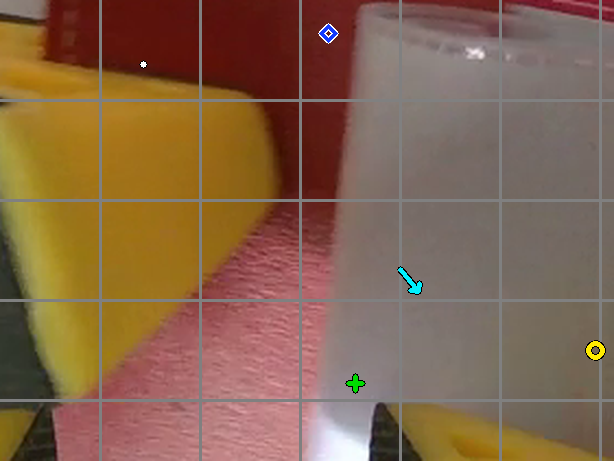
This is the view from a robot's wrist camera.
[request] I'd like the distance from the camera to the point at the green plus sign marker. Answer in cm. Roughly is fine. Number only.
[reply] 11
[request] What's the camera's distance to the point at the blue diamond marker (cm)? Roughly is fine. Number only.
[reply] 10
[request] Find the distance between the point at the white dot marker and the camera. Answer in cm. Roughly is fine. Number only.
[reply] 11
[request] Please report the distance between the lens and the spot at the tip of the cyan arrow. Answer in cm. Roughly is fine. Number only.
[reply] 10
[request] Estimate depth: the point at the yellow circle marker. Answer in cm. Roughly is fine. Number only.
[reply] 9
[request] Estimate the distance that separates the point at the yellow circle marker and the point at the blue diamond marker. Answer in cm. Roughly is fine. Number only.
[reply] 4
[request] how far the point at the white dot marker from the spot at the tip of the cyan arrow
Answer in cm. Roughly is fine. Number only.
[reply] 4
